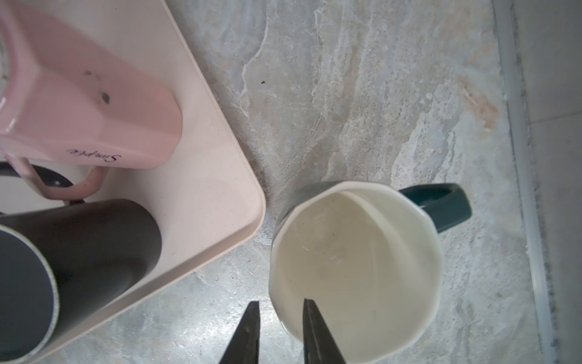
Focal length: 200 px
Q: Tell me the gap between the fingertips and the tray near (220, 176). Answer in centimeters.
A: 14.7 centimeters
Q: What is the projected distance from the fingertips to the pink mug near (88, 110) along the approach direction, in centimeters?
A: 5.8 centimeters
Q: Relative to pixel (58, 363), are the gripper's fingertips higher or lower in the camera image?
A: higher
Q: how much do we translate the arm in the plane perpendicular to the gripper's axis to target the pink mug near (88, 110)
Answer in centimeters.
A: left by 10.9 centimeters and up by 7.6 centimeters
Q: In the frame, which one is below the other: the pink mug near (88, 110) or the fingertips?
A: the fingertips
